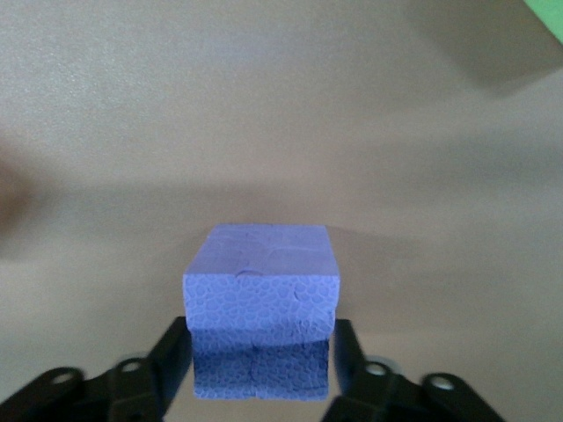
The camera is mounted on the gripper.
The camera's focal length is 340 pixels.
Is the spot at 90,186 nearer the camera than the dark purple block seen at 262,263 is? No.
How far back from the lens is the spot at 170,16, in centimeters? Around 15.3 centimeters.
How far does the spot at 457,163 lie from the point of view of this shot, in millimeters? Roughly 170 millimeters.
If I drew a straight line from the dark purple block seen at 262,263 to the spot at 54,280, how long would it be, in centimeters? Just about 13.7 centimeters.
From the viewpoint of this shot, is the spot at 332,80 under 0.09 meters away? No.
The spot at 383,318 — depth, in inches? Depth: 7.7 inches.
